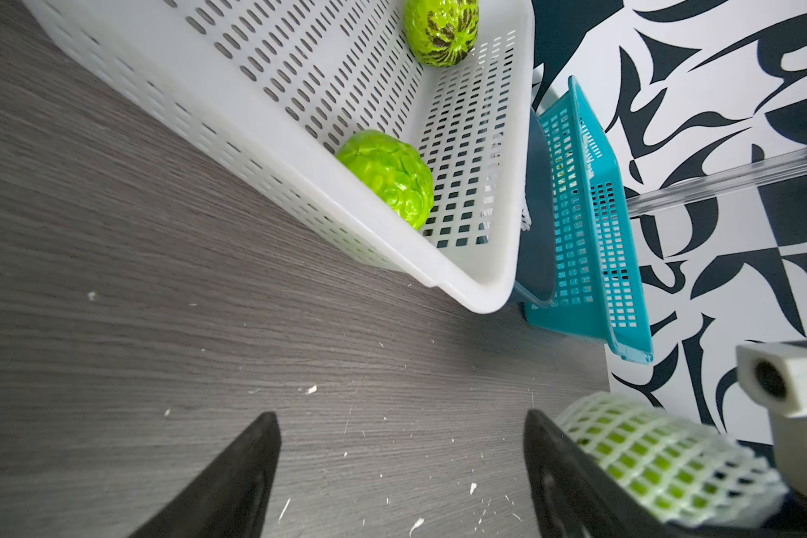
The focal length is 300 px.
* **Vertical end effector aim correction toward the bare green custard apple located at (440,21) (wrist cam):** up
* **the bare green custard apple located at (440,21) ahead of fingertips along the approach axis:** 27.6 centimeters
* **the white basket located at (263,77) left/right from fingers:** left 8.7 centimeters
* **the white basket located at (263,77) forward separation from fingertips along the tool axis:** 16.7 centimeters
* **Wrist-cam up/down from the tool axis toward the white basket located at (263,77):** up
